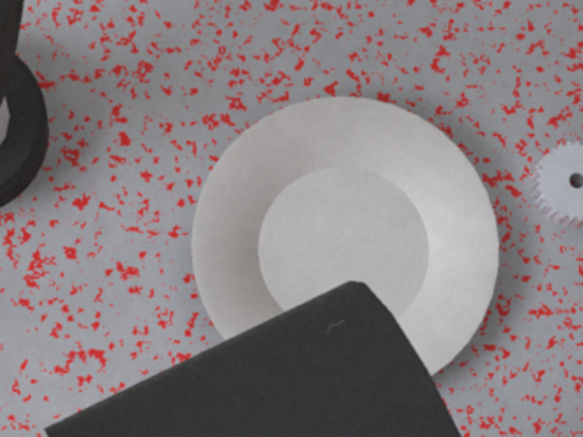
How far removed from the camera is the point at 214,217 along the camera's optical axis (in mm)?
997

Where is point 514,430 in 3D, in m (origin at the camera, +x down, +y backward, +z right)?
(0.111, -1.002, 0.116)

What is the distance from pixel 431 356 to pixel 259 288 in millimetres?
96

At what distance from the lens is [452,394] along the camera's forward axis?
1.00 metres

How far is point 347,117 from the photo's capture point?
1.01m

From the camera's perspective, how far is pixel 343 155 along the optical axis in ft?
3.34

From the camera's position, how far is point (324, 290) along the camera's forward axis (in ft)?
3.29

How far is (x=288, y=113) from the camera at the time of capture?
3.313ft

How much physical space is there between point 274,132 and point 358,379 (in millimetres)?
513

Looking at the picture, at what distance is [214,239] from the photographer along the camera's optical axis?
3.266 feet

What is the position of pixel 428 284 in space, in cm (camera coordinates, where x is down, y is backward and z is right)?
(3.4, -100.8, 7.2)

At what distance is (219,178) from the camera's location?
1.00 meters

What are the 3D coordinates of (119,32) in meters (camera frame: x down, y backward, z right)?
(-0.099, -1.027, -0.091)

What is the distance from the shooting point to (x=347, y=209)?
101.4cm
